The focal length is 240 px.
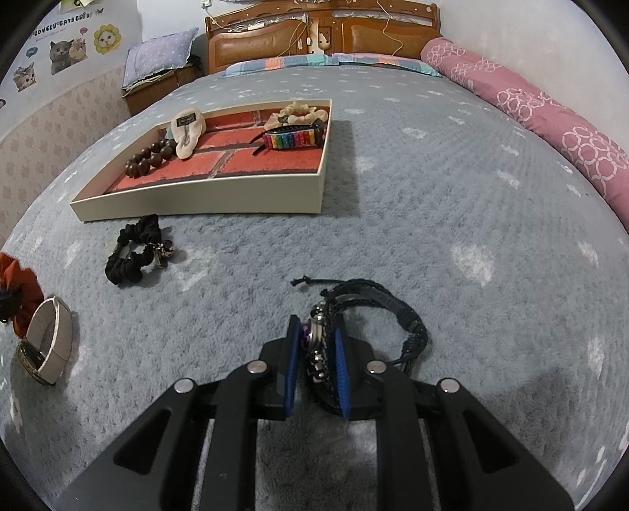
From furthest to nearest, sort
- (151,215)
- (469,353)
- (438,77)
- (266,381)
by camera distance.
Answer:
(438,77) → (151,215) → (469,353) → (266,381)

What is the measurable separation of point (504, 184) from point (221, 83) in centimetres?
118.8

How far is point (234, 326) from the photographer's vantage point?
12.7 cm

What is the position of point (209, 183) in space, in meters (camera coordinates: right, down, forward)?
(-0.080, -0.057, 0.165)

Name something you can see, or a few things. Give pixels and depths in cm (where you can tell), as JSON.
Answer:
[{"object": "brown bead bracelet", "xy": [151, 157]}, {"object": "cream clip", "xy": [188, 133], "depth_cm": 29.6}, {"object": "cream scrunchie", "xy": [298, 112]}, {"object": "cream tray", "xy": [205, 196], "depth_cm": 17.5}, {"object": "white-strapped watch", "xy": [49, 342]}, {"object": "black braided bracelet", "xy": [377, 302]}]

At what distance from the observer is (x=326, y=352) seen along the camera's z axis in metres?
0.103

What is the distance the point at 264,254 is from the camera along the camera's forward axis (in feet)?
0.527

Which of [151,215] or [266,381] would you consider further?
[151,215]

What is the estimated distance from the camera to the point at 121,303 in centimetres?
13.6

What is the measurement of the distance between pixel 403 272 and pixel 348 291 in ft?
0.128

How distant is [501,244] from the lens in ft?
0.492

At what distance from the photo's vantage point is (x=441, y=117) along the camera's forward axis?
35.4cm

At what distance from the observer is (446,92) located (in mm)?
601

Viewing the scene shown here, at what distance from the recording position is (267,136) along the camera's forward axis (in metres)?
0.247

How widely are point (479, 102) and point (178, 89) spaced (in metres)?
1.545

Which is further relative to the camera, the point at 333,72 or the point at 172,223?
the point at 333,72

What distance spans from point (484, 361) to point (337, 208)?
0.149 m

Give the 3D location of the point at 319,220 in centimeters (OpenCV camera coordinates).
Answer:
(0.3, -2.8, 17.9)
